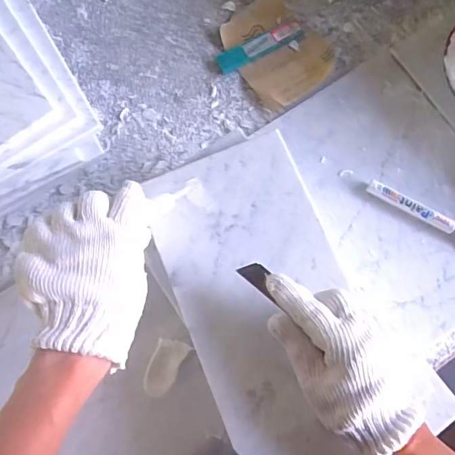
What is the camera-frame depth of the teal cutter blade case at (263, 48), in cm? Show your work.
Edges: (217, 66), (300, 27)
Real span across the line of sight: about 11.3 cm
Span in pixels = sqrt((300 - 217)^2 + (66 - 27)^2) = 92 px
Focal length: about 430 px
Distance = focal length * real span / span in pixels = 430 * 11.3 / 92 = 52.8 cm
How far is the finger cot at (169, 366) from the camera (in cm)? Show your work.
Edges: (181, 341), (149, 396)
Real span across the line of sight: about 6.6 cm
Span in pixels = sqrt((181 - 149)^2 + (396 - 341)^2) = 64 px
Distance = focal length * real span / span in pixels = 430 * 6.6 / 64 = 44.3 cm
